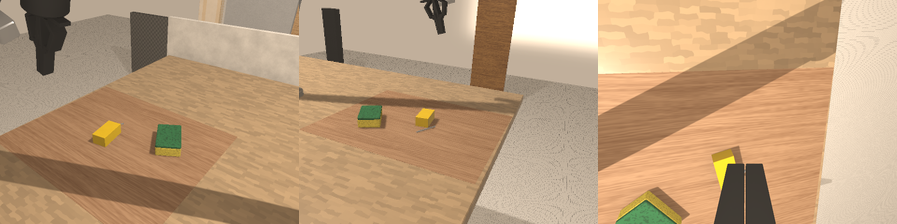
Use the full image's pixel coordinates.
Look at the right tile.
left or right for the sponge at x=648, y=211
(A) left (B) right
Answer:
A
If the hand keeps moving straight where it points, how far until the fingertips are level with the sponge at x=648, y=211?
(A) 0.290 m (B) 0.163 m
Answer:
B
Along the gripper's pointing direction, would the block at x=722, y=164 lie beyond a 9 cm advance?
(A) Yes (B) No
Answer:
A
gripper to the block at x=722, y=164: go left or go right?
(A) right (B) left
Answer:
B
